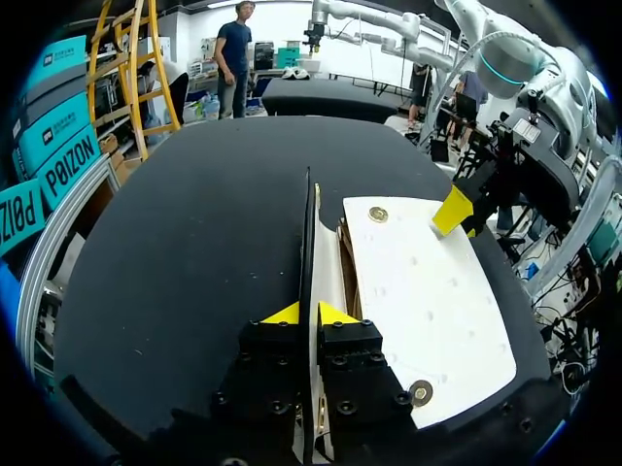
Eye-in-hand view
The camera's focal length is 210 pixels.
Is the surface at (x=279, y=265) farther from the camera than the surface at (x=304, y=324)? Yes.
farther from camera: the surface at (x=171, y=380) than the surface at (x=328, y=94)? No.
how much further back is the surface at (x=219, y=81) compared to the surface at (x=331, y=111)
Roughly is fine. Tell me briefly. 0.73 m more distance.
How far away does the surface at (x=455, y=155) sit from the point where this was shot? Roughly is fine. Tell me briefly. Looks like 2.60 m.
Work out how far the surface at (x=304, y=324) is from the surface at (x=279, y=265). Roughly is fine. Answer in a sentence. My estimate is 0.12 m.
